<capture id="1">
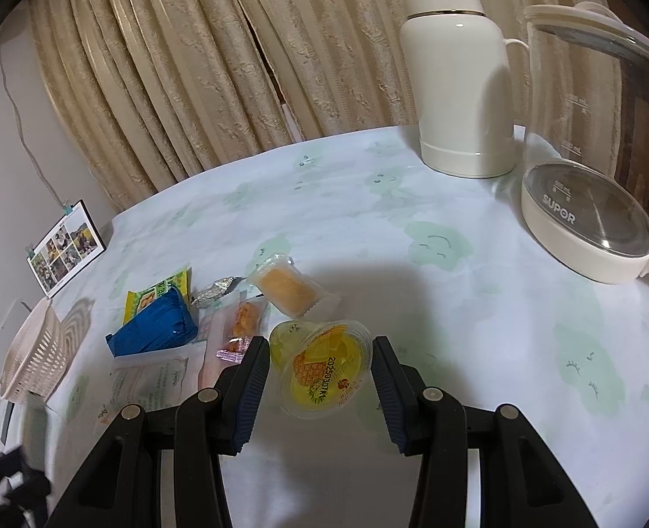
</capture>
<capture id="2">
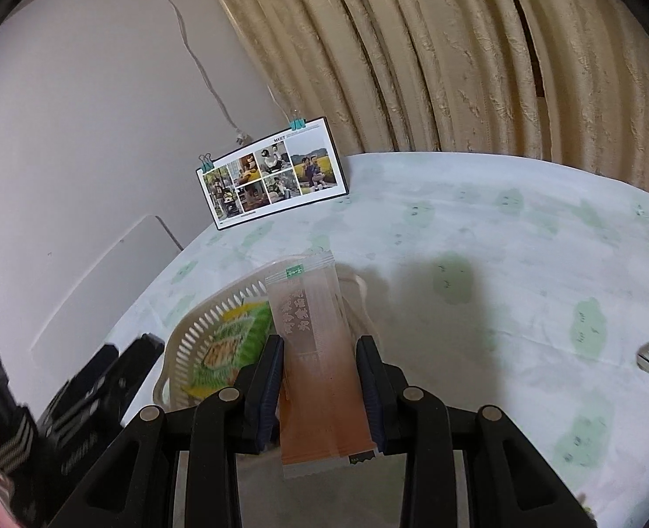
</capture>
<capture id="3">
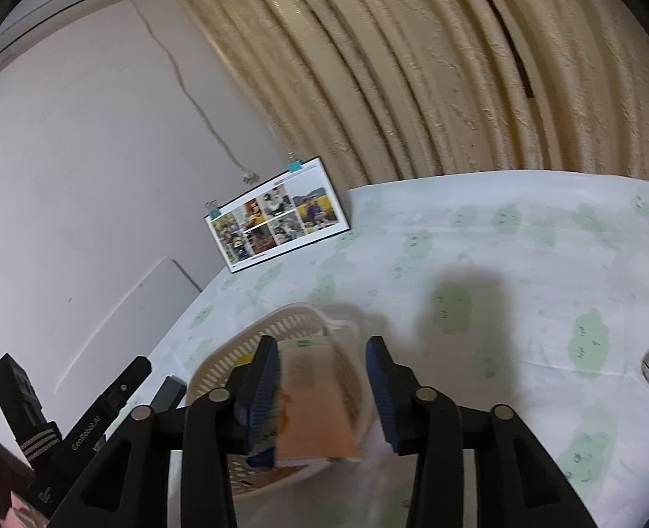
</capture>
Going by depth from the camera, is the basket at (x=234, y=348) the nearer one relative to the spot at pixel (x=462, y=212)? Yes
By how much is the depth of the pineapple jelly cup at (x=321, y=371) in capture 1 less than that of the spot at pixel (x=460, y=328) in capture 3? 12.1 centimetres
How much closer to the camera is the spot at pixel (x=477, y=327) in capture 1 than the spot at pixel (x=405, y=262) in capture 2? 14.9 centimetres
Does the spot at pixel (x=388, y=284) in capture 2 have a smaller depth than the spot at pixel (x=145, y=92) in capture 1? Yes
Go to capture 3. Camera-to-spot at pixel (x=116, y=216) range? 76.2 centimetres
